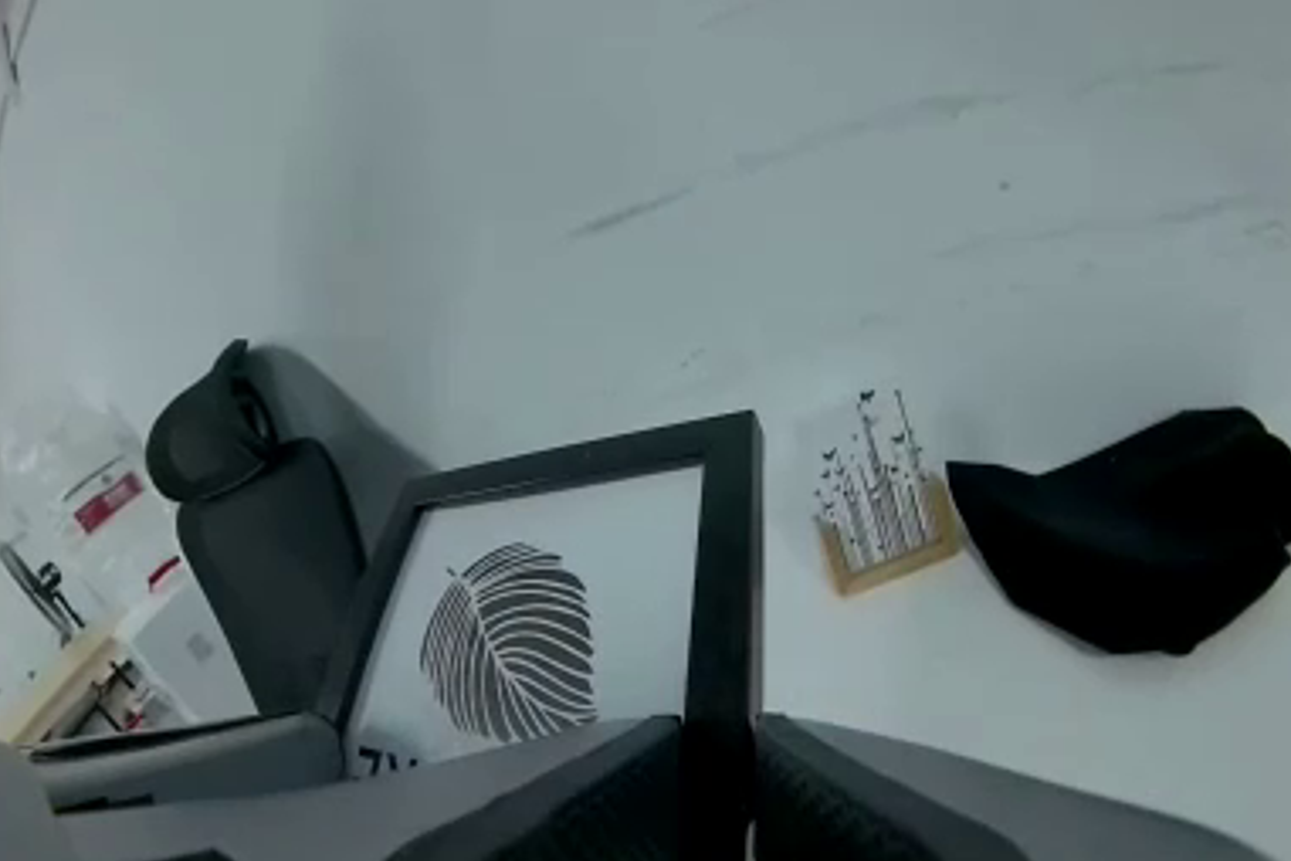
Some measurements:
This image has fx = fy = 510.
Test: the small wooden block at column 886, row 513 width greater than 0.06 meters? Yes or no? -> Yes
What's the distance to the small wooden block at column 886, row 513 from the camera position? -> 383 millimeters
